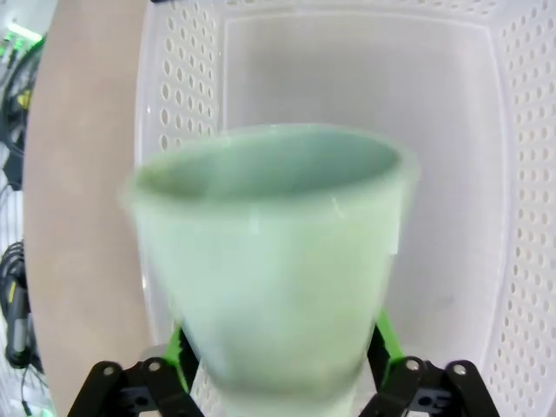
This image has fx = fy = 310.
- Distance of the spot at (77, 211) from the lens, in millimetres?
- ~217 millimetres
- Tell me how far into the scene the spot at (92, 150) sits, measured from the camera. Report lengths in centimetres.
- ~21.4 centimetres
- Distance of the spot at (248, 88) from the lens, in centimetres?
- ~19.8 centimetres
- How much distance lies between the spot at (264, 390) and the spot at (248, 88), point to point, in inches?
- ~7.0 inches
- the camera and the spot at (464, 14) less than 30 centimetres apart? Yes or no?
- yes
